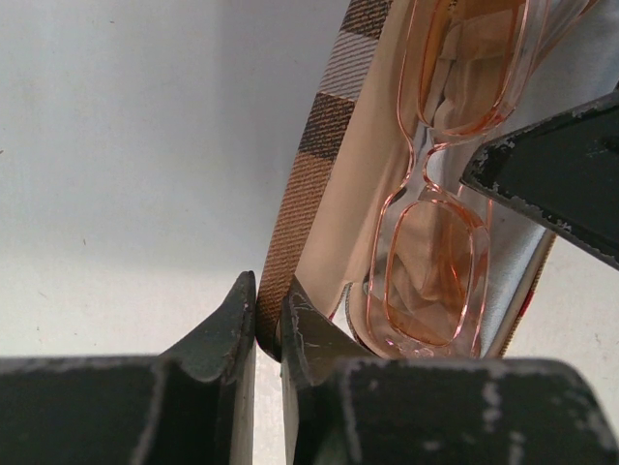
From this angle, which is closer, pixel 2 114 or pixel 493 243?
pixel 493 243

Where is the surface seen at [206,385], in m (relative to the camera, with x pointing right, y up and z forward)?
(-0.010, -0.014, 0.038)

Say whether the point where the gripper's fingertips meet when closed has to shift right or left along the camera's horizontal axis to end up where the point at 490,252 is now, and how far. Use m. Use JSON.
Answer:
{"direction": "right", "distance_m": 0.077}

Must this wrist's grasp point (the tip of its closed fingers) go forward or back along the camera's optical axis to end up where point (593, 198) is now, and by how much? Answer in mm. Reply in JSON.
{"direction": "back", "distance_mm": 45}

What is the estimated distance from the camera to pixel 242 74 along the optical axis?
17.5cm

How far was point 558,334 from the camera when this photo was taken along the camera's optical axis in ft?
0.623

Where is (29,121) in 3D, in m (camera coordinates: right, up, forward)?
(-0.128, 0.051, 0.179)

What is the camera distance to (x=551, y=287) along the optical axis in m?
0.187

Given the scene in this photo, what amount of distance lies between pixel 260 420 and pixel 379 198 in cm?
9.9

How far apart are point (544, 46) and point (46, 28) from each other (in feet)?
0.646

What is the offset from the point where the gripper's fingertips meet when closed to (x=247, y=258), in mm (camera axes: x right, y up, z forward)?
(-14, 7, 38)

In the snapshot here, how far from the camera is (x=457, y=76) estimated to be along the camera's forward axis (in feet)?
0.491

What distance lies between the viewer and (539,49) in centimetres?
14.3

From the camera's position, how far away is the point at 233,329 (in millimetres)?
92

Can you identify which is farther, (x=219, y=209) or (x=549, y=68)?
(x=219, y=209)

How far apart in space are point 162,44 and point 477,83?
0.127 metres

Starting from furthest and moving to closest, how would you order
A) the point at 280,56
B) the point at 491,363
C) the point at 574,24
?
the point at 280,56 > the point at 574,24 > the point at 491,363

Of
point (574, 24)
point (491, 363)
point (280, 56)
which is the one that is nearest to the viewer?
point (491, 363)

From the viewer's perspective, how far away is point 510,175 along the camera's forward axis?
118 mm

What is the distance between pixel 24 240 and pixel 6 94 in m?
0.068

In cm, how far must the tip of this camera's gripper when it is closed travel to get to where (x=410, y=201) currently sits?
6.0

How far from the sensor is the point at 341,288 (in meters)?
0.166

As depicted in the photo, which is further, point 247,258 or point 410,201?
point 247,258

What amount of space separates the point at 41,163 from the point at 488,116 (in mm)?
188

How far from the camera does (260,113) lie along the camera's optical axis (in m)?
0.177

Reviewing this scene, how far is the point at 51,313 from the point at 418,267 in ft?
0.566

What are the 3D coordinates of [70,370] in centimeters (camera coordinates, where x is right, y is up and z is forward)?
(-1.9, -1.1, 3.2)
